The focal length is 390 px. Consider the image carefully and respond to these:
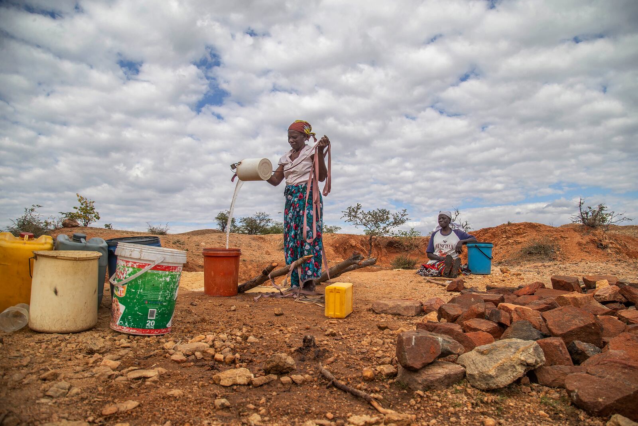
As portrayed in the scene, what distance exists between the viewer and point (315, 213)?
476cm

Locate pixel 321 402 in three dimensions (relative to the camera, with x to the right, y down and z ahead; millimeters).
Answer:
(16, 1015, 2096)

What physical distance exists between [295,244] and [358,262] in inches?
32.1

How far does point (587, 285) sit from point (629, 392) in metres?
3.80

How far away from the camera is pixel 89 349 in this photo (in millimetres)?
2541

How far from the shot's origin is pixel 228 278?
186 inches

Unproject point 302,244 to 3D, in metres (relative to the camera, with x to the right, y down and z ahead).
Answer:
(-0.21, 0.39, 4.88)

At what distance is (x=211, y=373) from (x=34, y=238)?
7.01ft

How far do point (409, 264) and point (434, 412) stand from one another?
951 cm

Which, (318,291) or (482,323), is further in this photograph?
(318,291)

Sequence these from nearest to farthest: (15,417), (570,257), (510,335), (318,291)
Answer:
(15,417)
(510,335)
(318,291)
(570,257)

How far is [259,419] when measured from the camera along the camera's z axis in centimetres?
188

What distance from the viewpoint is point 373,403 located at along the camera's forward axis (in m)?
2.07

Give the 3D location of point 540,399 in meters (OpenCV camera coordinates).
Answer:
(1.23, 1.03, 2.17)

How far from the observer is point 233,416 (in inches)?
75.5

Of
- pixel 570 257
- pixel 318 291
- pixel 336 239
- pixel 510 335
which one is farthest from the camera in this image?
pixel 336 239

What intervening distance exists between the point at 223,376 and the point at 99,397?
63 centimetres

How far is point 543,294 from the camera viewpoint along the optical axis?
4297 millimetres

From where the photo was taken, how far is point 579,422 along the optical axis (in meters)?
1.95

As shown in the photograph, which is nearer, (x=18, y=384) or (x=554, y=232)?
(x=18, y=384)

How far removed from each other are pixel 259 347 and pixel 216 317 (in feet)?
3.03

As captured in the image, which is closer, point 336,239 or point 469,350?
point 469,350

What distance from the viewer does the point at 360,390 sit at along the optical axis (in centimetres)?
222
